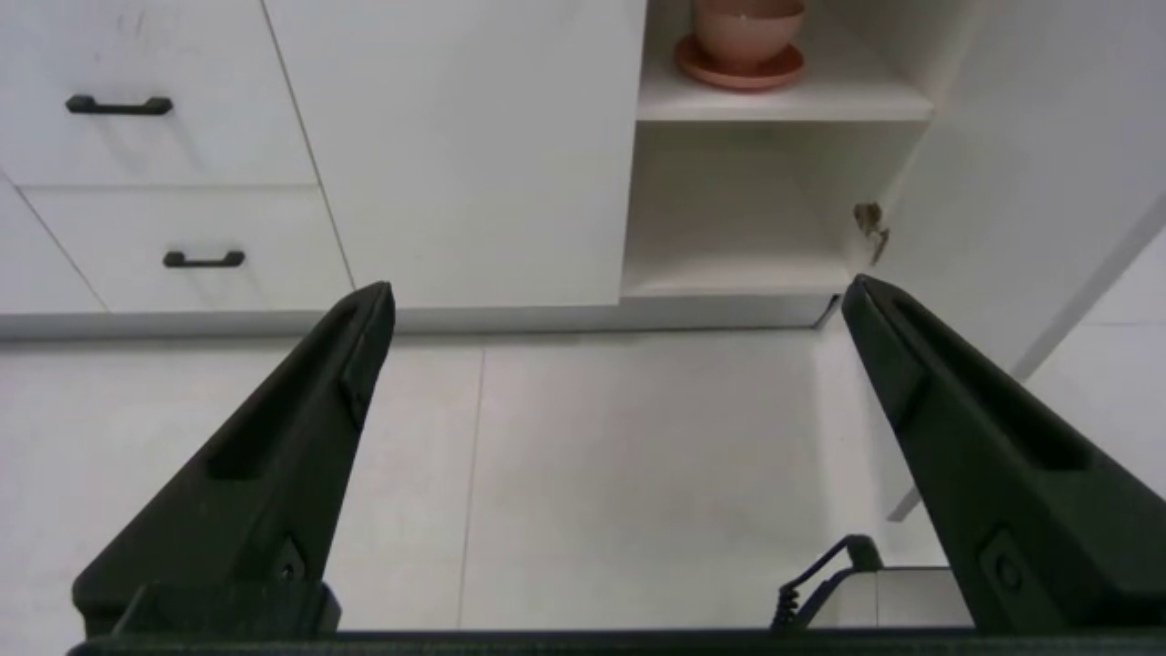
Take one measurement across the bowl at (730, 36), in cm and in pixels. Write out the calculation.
Real size ~ 12.0 cm
Edge pixels: (696, 36), (793, 36)
Size in pixels = 793 - 696 = 97 px
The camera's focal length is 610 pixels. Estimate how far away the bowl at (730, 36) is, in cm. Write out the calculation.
Distance from the camera = focal length * real size / size in pixels = 610 * 12.0 / 97 = 75.5 cm
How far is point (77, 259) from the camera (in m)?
0.817
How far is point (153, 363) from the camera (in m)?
0.948
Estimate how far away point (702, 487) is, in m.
0.830
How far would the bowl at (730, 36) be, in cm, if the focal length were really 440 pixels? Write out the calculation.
Distance from the camera = focal length * real size / size in pixels = 440 * 12.0 / 97 = 54.4 cm
